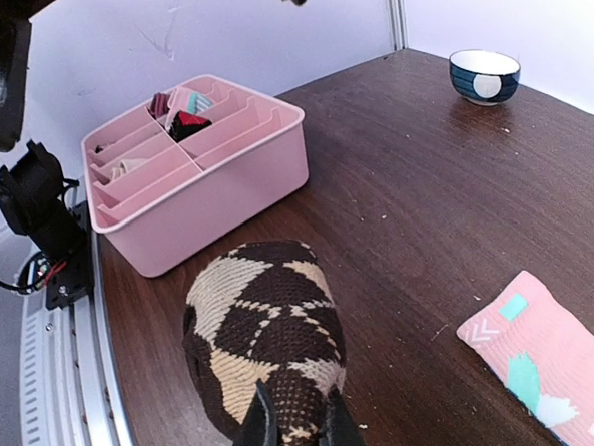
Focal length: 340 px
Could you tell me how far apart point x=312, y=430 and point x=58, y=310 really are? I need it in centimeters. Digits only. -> 37.2
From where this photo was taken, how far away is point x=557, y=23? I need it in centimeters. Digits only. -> 36.9
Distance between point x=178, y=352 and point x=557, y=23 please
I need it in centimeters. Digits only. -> 68.4
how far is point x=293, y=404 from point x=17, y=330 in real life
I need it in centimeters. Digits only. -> 41.8
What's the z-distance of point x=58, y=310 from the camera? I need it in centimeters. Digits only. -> 31.2
